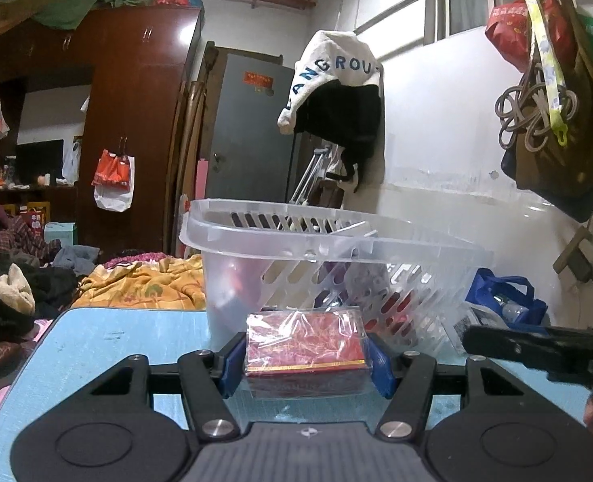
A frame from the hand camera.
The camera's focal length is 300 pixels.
Q: camera distance: pixel x=266, y=81 less than pixel x=129, y=194?
A: no
Q: Let me know the depth of pixel x=180, y=140.
A: 2.43 m
Q: Give me the range from the camera to the red box at x=305, y=353.
A: 0.12 m
Q: How far into the scene is pixel x=74, y=190, counting from the camera?
A: 1.97 m
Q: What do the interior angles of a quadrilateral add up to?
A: They add up to 360 degrees.
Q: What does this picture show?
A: A black gripper with blue pads holds a red, clear-wrapped box over a light blue table with a plastic basket on it, in a cluttered room with a wardrobe and hanging clothes.
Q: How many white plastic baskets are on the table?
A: One basket
